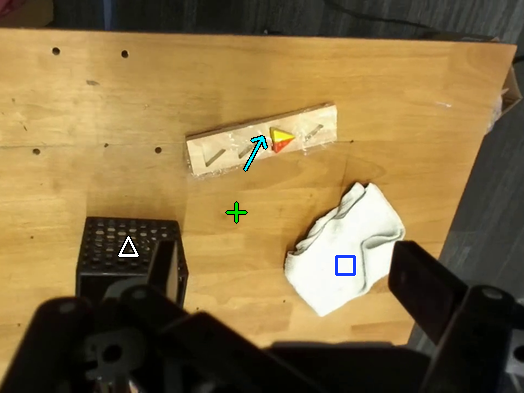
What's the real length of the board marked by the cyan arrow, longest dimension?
217 millimeters end to end.

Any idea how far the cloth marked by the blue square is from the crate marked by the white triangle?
Estimated: 385 millimeters.

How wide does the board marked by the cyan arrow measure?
About 54 millimeters, judging by the image.

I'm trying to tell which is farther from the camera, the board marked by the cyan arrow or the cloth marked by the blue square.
That's the cloth.

